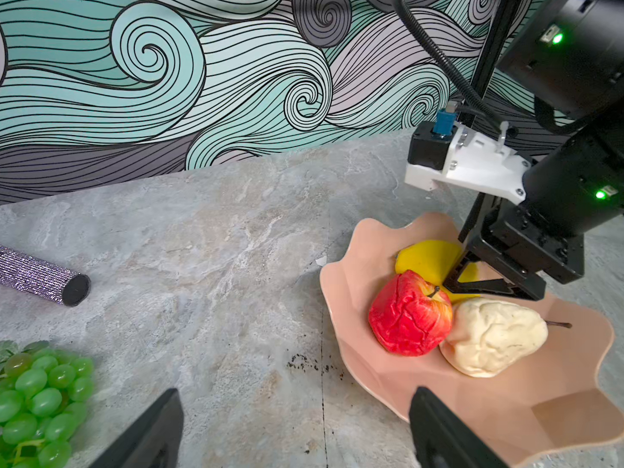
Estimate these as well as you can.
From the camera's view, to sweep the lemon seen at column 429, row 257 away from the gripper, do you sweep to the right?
Yes
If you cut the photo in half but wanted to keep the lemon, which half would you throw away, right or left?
Left
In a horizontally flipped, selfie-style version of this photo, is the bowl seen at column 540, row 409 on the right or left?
Left
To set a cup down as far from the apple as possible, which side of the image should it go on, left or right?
Left
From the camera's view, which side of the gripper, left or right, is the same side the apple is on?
Right
